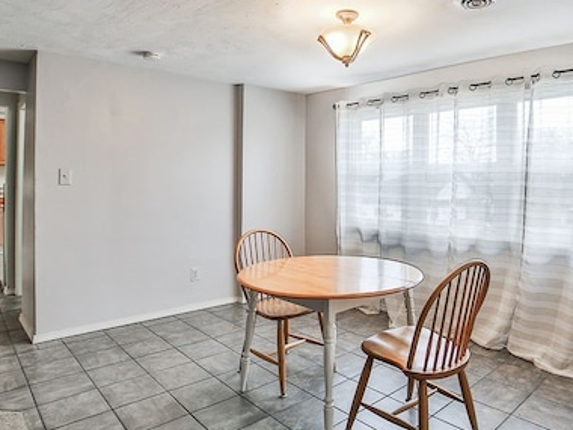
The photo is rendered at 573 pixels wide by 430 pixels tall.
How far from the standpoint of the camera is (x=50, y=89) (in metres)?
3.51

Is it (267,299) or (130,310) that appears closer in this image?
(267,299)

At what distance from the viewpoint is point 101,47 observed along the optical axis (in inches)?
129

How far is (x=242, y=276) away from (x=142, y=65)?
2342mm

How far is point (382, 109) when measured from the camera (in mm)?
3927

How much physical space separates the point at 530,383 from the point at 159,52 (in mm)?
3500

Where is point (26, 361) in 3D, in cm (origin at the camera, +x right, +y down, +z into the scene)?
(-175, 98, 329)

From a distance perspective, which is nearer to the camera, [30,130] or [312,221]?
[30,130]

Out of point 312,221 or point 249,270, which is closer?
point 249,270

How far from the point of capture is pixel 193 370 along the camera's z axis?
9.94 ft

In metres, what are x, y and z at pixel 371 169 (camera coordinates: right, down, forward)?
(0.85, -0.45, 4.08)

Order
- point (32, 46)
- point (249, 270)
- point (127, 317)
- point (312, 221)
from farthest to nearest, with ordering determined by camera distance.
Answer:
1. point (312, 221)
2. point (127, 317)
3. point (32, 46)
4. point (249, 270)

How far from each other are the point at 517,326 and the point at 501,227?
73 centimetres

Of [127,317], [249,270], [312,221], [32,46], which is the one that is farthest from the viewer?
[312,221]

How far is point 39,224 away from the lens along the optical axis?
11.7ft

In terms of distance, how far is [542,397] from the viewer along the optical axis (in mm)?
2451

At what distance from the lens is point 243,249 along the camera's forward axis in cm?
416

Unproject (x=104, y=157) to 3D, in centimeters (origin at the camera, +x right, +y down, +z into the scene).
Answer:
(-150, -50, 380)

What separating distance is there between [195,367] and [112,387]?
496 millimetres

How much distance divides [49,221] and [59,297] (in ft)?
2.02

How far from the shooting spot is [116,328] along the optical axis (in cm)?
392

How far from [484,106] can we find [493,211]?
2.74 ft

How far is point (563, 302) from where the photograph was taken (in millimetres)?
2753
